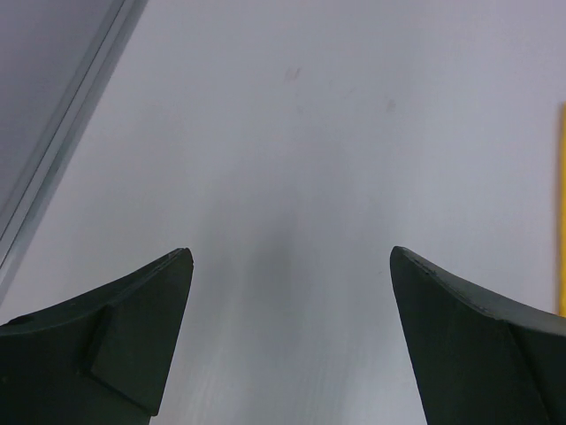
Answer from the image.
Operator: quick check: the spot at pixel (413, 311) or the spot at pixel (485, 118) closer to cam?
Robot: spot at pixel (413, 311)
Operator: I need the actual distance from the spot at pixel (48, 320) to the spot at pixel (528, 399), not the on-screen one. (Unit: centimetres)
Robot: 9.8
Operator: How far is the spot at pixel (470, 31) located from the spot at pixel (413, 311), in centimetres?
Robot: 31.5
